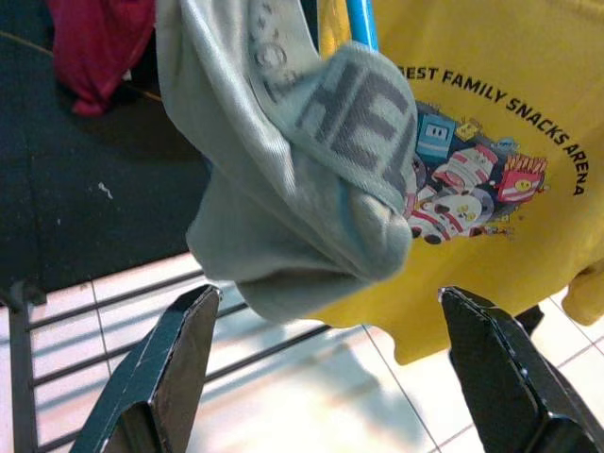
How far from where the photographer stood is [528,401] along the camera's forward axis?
0.234 feet

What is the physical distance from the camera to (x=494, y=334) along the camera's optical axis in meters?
0.085

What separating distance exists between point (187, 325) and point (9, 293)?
32.73 inches

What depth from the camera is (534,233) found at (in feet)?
1.319

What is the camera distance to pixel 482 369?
0.089m

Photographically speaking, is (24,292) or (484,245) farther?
(24,292)

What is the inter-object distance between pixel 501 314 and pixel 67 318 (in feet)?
3.075

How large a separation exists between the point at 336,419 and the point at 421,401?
8.02 inches

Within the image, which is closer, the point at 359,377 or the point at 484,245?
the point at 484,245

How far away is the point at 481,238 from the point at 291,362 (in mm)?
558

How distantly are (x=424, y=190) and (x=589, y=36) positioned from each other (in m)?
0.184

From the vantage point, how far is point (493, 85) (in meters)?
0.333

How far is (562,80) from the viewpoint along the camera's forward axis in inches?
12.29

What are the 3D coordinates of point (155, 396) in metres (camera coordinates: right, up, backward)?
(-0.027, -0.031, -0.069)

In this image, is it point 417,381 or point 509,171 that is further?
point 417,381

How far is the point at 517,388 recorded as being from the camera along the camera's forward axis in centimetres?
7.4

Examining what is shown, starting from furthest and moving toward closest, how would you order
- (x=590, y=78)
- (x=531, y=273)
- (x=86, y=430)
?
(x=531, y=273) → (x=590, y=78) → (x=86, y=430)

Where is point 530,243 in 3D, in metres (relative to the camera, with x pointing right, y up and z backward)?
(0.241, -0.018, -0.409)

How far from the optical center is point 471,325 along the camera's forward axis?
0.096 m

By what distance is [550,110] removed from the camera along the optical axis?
0.328 meters

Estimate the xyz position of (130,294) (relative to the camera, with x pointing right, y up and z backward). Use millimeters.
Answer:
(-401, -156, -873)

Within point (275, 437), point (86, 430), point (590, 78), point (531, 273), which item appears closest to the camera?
point (86, 430)

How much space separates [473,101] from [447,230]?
0.498 feet
